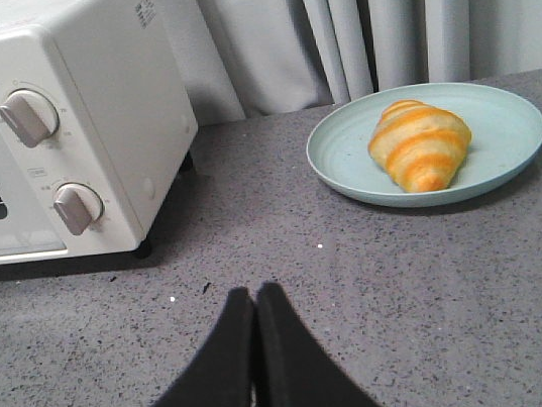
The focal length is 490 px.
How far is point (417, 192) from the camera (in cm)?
38.9
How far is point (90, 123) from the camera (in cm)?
35.0
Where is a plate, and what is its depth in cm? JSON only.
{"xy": [508, 127], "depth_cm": 44.4}
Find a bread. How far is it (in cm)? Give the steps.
Position in the image: (420, 140)
Edges: (376, 125), (458, 166)
Apparent size = √((458 - 376)² + (166 - 125)²) = 92 px
Physical size ≈ 7.9 cm
Depth = focal length · physical size / apparent size = 490 · 7.9 / 92 = 42.1 cm
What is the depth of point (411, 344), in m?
0.30
